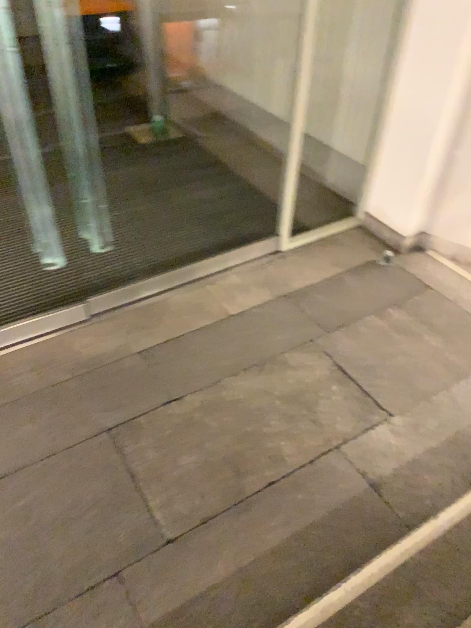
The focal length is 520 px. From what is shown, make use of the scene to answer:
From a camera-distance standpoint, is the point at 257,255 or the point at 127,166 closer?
the point at 257,255

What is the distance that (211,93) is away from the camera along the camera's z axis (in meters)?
4.77

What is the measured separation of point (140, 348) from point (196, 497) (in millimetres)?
857

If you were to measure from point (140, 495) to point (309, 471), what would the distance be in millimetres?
664

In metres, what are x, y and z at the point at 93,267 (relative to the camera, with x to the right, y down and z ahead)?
(-0.84, -0.24, 3.06)

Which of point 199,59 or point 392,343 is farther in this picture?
point 199,59

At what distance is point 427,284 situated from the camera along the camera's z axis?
3035 millimetres

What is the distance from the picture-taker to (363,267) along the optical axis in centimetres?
314

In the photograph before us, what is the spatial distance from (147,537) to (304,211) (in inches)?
97.0

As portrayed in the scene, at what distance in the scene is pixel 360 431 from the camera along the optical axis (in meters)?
2.21

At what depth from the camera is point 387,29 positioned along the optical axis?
3037 millimetres

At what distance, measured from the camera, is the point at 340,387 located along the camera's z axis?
7.87 ft

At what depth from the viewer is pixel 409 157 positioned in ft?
9.89

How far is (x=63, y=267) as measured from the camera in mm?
3027

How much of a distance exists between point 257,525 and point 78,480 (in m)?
0.70

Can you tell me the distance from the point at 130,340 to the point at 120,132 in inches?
106

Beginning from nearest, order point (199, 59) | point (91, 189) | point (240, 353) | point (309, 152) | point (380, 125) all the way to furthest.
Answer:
point (91, 189)
point (240, 353)
point (380, 125)
point (309, 152)
point (199, 59)

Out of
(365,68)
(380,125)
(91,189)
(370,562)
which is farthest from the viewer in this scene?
(365,68)

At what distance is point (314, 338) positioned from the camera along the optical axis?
2646mm

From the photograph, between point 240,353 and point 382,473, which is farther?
point 240,353

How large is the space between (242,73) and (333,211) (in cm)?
154

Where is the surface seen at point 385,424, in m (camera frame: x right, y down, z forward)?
(0.65, 0.51, 2.25)

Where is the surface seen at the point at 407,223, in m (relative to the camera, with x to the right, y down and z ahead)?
(1.09, -0.53, 3.25)
